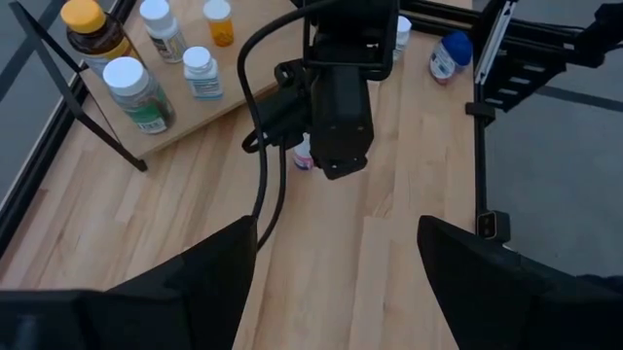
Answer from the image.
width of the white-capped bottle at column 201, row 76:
4.9 centimeters
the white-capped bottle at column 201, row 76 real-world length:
8.6 centimeters
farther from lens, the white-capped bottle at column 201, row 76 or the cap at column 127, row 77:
the white-capped bottle
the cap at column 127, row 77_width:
5.0 centimeters
